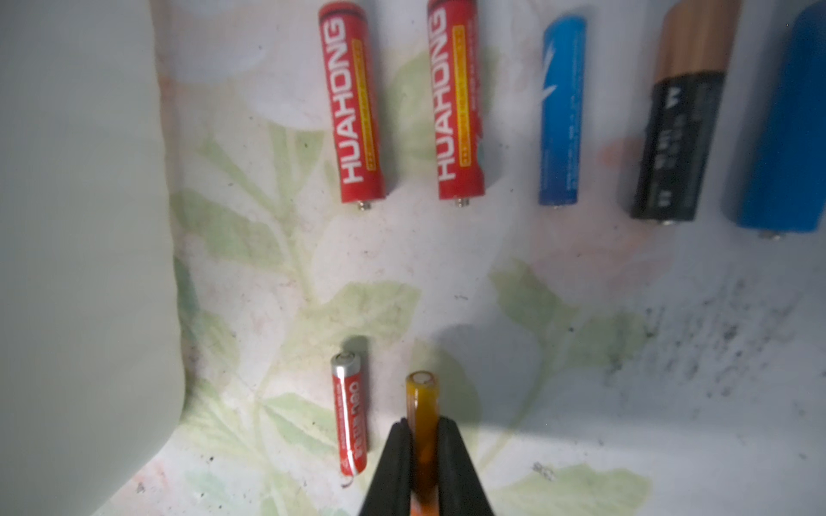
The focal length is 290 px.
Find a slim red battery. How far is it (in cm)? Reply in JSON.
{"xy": [348, 393], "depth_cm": 9.9}
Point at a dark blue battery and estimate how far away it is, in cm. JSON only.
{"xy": [563, 49], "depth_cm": 7.2}
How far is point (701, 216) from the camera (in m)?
0.08
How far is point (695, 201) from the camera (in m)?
0.07
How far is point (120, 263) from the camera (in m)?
0.08
